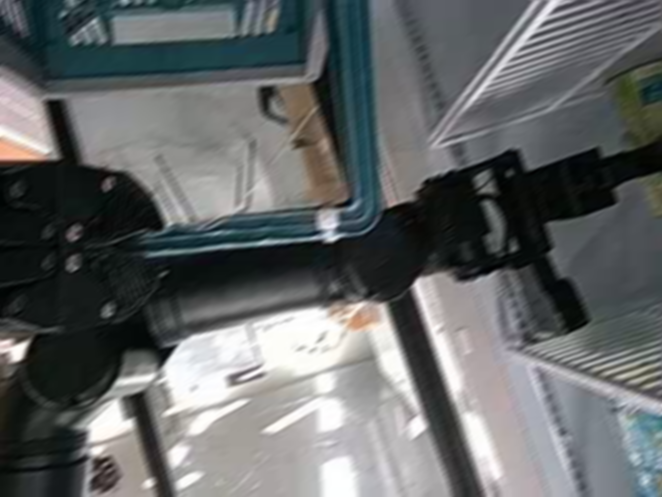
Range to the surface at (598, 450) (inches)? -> About 22.9 inches from the camera.
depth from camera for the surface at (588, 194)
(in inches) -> About 15.9 inches.
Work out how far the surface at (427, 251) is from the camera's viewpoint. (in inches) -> 15.5 inches.
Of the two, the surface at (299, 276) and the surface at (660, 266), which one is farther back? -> I'd go with the surface at (660, 266).
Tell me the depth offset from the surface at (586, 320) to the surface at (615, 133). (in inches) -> Around 8.0 inches deeper.
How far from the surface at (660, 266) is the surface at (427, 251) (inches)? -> Around 16.0 inches, point to point.
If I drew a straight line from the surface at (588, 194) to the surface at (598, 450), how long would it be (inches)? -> Just about 14.5 inches.
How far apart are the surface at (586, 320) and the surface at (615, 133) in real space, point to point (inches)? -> Somewhere around 13.2 inches.
